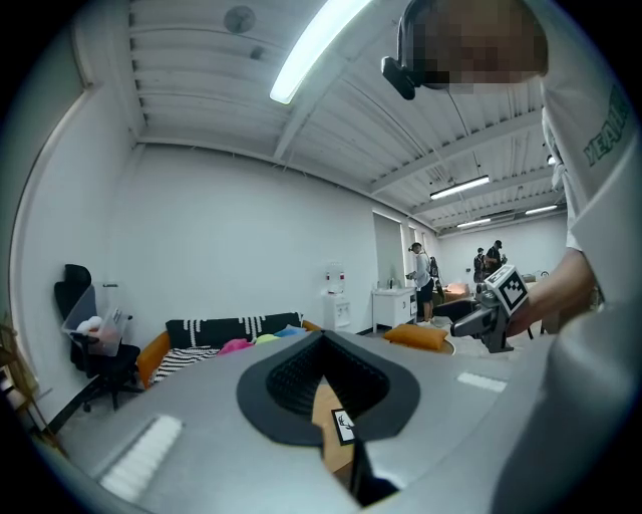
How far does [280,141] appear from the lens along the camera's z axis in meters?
1.541

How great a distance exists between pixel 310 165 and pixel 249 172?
2.946 feet

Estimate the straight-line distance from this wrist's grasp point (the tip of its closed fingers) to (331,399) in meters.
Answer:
0.874

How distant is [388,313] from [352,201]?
217.1 centimetres

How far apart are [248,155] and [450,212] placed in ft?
18.155

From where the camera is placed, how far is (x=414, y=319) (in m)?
2.732

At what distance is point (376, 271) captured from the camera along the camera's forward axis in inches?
114.90

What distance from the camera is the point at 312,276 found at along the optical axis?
6.911 feet

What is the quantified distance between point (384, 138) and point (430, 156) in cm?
82.3

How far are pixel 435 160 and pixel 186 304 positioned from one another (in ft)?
12.116

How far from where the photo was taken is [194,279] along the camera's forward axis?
132.0cm

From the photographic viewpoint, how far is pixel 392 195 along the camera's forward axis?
125.68 inches

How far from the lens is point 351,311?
242.0 centimetres

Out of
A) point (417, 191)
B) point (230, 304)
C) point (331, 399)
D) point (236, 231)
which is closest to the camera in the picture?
point (331, 399)

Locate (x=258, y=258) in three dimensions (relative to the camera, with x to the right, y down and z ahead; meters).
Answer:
(-0.750, 0.007, 1.738)

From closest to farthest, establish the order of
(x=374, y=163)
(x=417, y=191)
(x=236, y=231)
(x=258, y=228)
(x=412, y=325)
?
(x=412, y=325) < (x=236, y=231) < (x=258, y=228) < (x=374, y=163) < (x=417, y=191)

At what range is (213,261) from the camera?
1.456 m

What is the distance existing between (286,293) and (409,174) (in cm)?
264.5

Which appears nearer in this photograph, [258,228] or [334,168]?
[258,228]

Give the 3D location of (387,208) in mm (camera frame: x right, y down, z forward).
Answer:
(1646, -1230, 3485)

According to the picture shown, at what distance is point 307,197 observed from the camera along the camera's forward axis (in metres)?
2.226

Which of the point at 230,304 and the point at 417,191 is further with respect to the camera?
the point at 417,191

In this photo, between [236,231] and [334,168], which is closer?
[236,231]

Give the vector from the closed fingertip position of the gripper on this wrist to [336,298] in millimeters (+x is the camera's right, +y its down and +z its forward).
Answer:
(194, 481, 1836)

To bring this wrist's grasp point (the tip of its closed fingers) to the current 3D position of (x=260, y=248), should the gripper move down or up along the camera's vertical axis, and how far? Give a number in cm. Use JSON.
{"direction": "up", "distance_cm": 16.8}

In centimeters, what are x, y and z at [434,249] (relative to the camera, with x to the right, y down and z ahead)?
(437.5, -32.7, 505.2)

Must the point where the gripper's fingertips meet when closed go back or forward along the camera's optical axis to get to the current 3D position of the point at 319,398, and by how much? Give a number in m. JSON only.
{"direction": "forward", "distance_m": 0.538}
